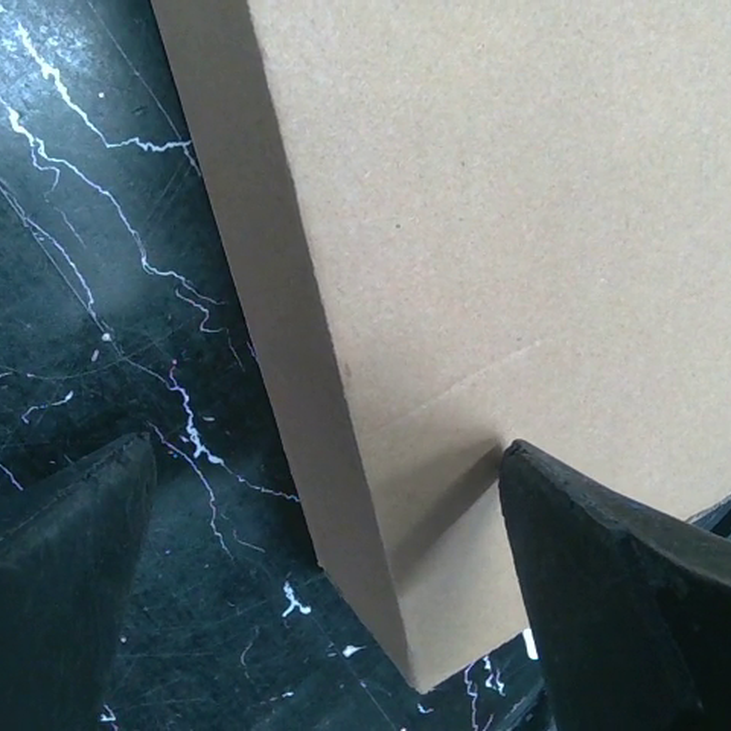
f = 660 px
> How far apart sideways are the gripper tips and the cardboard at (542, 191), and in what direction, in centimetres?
right 4.5 centimetres
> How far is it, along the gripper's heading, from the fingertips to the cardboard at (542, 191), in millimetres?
approximately 34 millimetres
